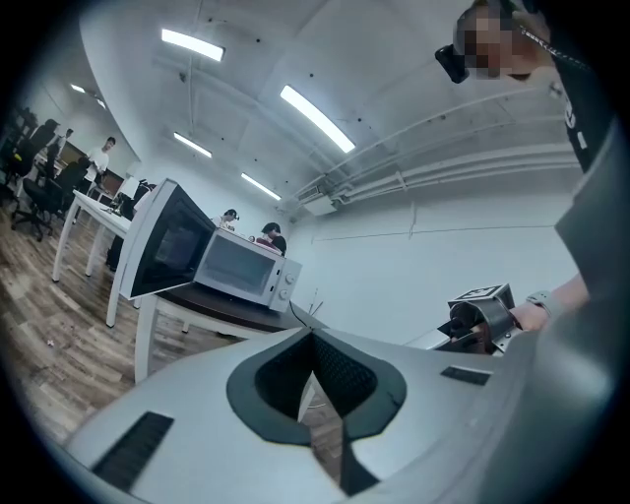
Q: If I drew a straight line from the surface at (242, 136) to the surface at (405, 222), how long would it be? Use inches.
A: 156.4 inches
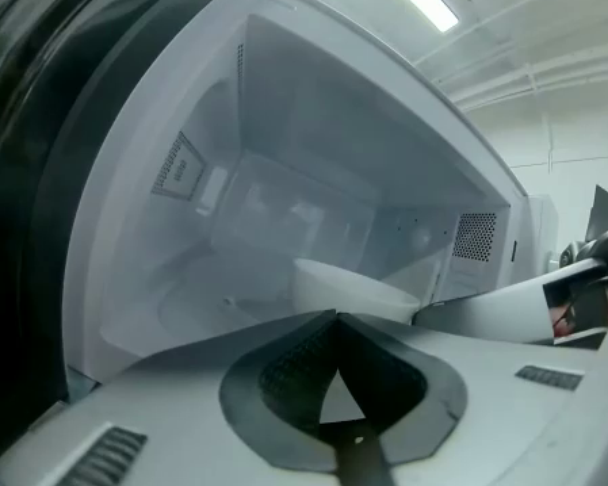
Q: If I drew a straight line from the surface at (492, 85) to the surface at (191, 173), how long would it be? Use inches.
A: 100.7 inches
